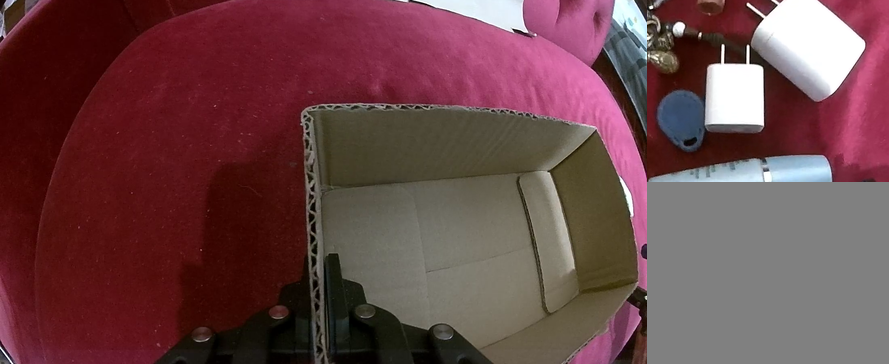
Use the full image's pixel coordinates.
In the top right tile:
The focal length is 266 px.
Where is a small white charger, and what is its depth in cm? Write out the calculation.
Position in the image: (735, 96)
Edges: (705, 93), (764, 93)
Size in the image = 764 − 705 = 59 px
Physical size ≈ 2.8 cm
Depth = focal length × physical size ÷ size in the image = 266 × 2.8 ÷ 59 = 12.6 cm
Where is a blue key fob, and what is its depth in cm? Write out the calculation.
Position in the image: (681, 114)
Edges: (679, 89), (682, 150)
Size in the image = √((682 − 679)² + (150 − 89)²) = 61 px
Physical size ≈ 3.3 cm
Depth = focal length × physical size ÷ size in the image = 266 × 3.3 ÷ 61 = 14.4 cm
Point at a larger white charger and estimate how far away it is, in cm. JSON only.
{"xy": [809, 44], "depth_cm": 13.1}
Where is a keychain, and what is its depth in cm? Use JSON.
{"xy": [655, 33], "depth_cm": 14.9}
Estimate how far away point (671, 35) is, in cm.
15.0
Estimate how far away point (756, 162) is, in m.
0.12
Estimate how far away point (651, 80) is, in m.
0.15
